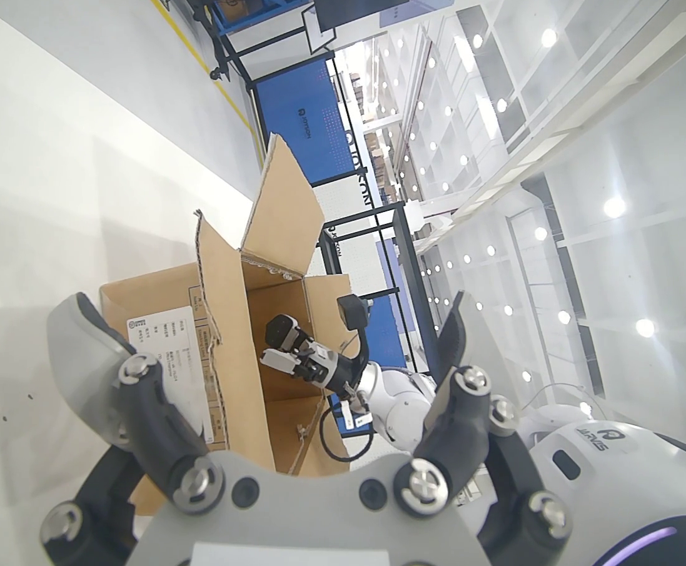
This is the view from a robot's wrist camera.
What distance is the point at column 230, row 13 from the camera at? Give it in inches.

Looks like 101.8 inches.

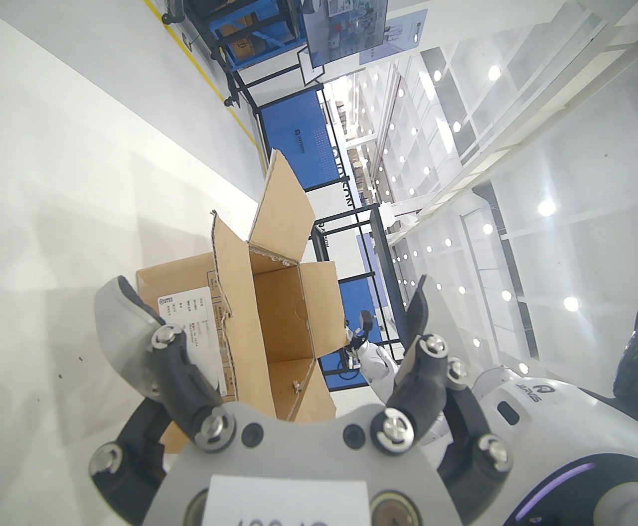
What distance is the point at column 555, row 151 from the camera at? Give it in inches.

Looks like 127.7 inches.

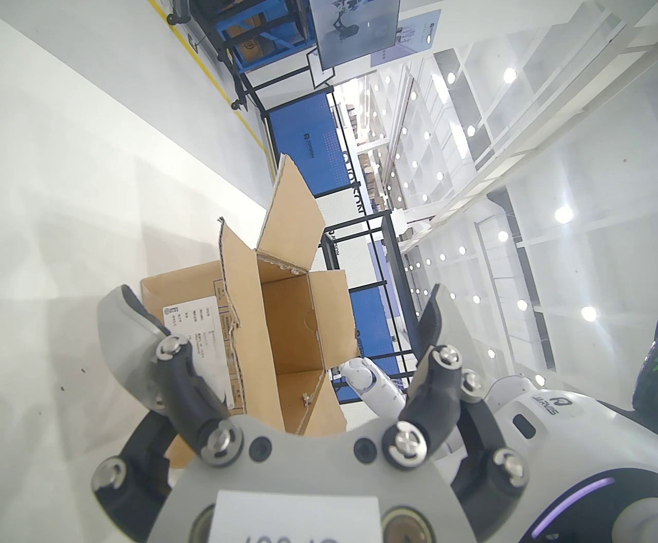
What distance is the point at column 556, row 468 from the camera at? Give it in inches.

Looks like 12.9 inches.

